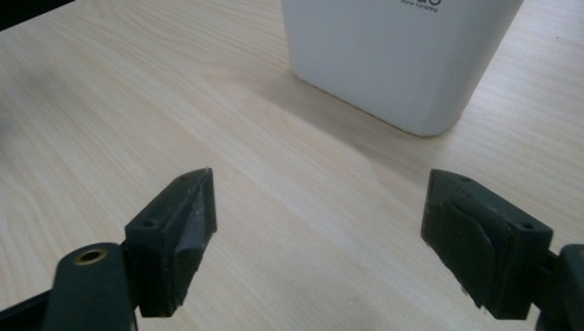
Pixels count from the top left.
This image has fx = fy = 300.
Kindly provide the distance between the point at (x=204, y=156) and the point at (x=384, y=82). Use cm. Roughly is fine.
Around 14 cm.
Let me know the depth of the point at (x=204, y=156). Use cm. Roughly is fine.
Around 22 cm.
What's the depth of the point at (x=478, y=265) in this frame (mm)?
Around 76 mm.
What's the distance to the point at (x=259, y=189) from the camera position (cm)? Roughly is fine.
Around 20 cm.
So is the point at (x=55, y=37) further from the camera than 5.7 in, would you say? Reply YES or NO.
YES.
